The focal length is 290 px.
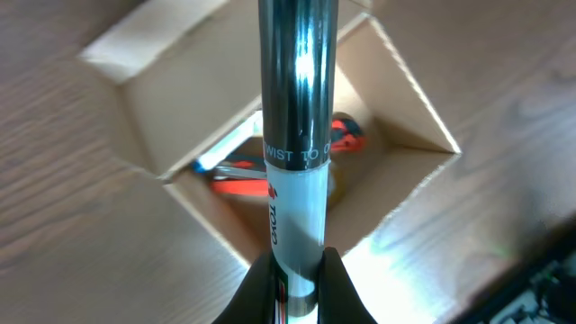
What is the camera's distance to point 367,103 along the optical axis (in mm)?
317

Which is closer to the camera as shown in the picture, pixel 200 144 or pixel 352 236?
pixel 200 144

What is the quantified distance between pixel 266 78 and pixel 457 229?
388mm

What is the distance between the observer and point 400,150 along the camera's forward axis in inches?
12.36

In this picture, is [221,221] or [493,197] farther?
[493,197]

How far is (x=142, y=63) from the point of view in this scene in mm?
280

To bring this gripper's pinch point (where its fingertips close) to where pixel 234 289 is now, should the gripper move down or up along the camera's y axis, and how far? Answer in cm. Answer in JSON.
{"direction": "down", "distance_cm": 10.8}

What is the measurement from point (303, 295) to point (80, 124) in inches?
11.42

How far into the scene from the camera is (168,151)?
21.8 cm

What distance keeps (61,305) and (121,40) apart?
27.0cm

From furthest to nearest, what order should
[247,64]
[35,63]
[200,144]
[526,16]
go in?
[526,16]
[35,63]
[247,64]
[200,144]

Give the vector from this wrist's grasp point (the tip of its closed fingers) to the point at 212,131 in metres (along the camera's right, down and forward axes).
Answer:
(-0.054, -0.055, 0.115)

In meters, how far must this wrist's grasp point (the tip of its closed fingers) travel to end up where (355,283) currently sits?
0.29

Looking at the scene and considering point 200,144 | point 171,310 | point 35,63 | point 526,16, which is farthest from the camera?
point 526,16

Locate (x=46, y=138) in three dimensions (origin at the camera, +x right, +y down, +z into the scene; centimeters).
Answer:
(-22.9, -2.3, 27.2)

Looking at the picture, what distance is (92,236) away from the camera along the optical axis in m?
0.29

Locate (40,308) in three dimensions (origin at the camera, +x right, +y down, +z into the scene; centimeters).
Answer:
(-24.9, 14.6, 29.0)

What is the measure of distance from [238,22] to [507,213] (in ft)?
1.32

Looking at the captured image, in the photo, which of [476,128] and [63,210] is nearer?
[63,210]

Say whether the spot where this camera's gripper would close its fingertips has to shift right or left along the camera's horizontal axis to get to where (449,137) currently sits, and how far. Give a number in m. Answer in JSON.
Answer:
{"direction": "right", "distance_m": 0.130}

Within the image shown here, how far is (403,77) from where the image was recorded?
22.6cm

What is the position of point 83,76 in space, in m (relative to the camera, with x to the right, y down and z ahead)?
(-0.194, -0.080, 0.271)

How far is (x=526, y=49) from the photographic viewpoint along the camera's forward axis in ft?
1.17

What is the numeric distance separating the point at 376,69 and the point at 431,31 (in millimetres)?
135

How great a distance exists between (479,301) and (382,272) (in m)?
0.15

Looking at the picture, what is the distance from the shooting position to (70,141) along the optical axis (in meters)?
0.28

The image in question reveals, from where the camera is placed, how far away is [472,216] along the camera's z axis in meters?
0.37
